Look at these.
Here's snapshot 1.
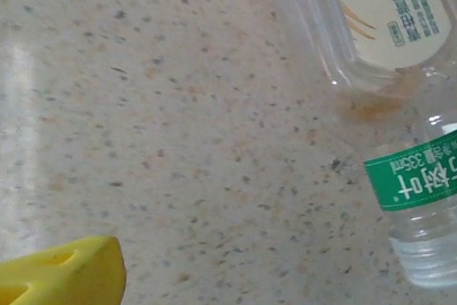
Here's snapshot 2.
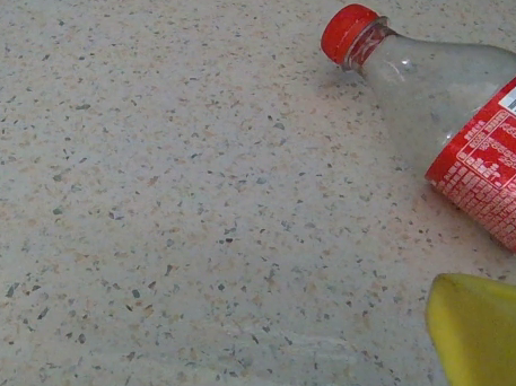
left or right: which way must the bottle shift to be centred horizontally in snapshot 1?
left
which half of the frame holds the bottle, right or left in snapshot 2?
right
